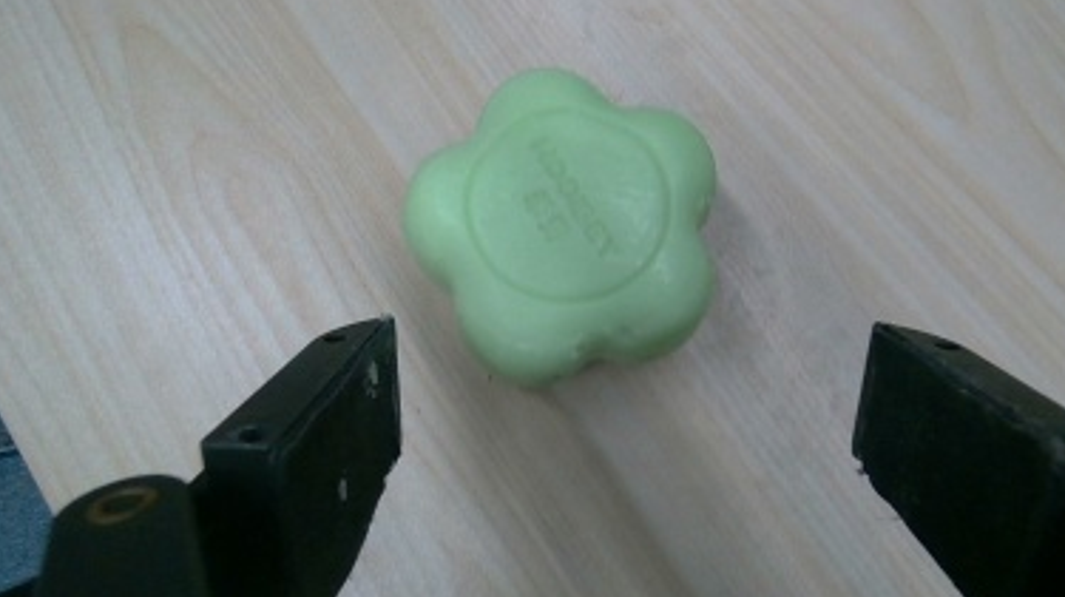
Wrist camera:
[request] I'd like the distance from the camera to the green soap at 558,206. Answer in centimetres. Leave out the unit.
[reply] 11.8
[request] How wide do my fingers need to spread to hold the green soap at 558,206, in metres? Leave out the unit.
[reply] 0.061
